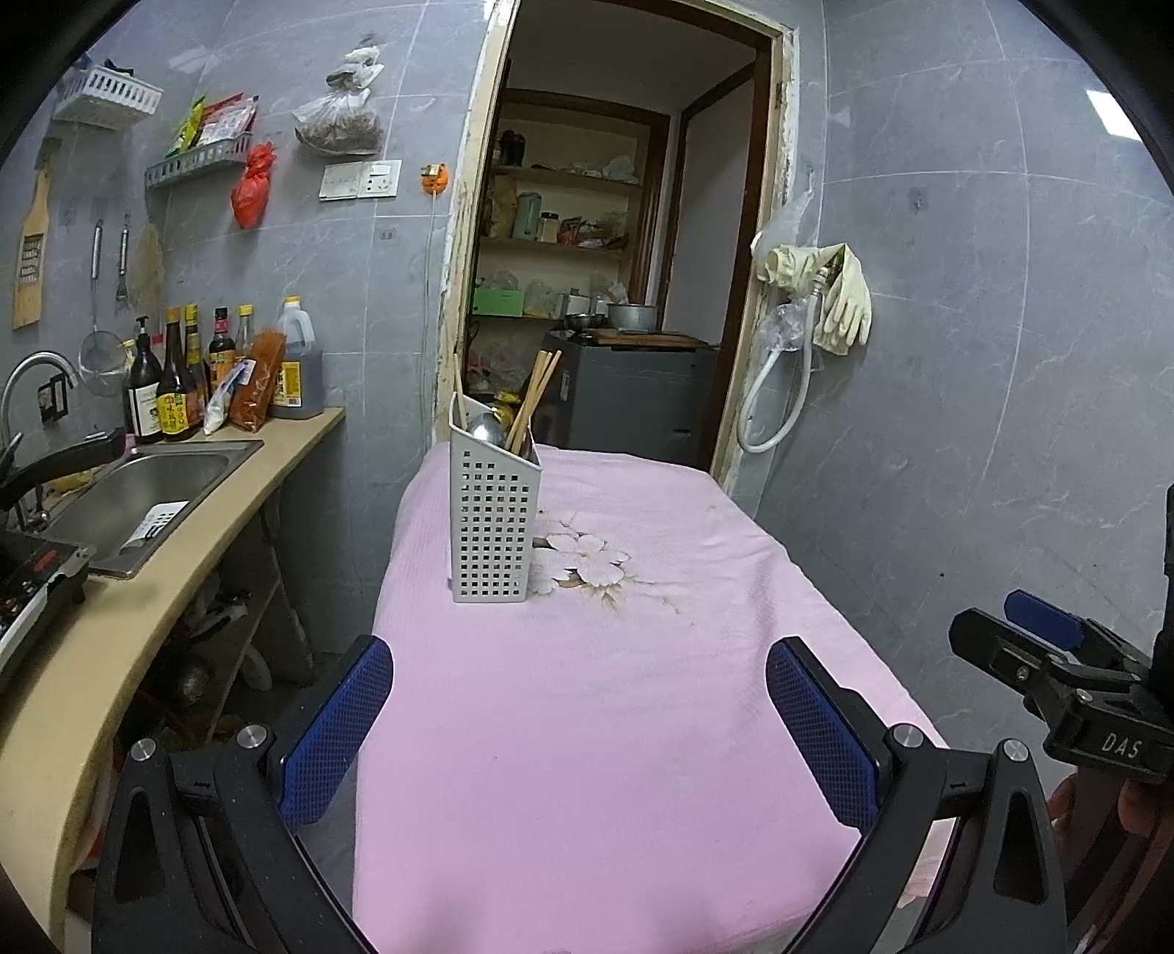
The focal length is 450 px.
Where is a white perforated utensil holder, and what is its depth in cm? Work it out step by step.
Location: (491, 485)
Endpoints: (450, 498), (537, 498)
Size in the image = 537 - 450 = 87 px
Real size ≈ 7.1 cm
Depth = focal length × real size / size in the image = 450 × 7.1 / 87 = 36.7 cm
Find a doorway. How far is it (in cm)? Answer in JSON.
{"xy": [650, 166], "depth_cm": 170.5}
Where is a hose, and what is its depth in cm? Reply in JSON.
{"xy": [821, 279], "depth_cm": 76.4}
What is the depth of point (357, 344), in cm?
82.2
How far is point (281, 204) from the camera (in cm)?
62.5
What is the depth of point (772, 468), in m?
1.125
